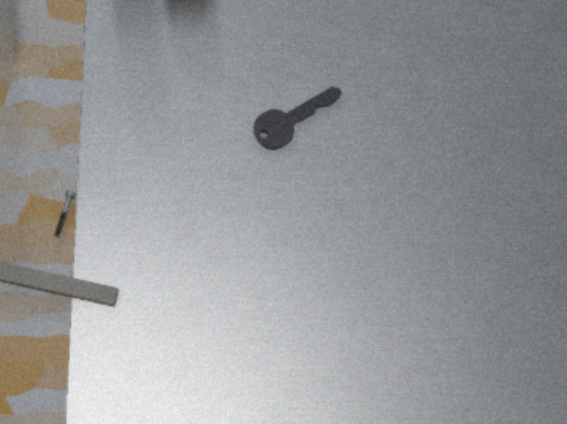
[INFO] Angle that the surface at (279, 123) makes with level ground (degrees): 0°
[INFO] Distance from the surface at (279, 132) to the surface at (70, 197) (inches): 4.4 inches
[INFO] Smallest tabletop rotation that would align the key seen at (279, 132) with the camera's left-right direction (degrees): 32°
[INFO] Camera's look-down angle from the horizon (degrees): 73°
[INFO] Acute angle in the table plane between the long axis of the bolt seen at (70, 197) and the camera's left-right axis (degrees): 75°
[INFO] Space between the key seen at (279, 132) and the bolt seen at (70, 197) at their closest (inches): 3.8 inches
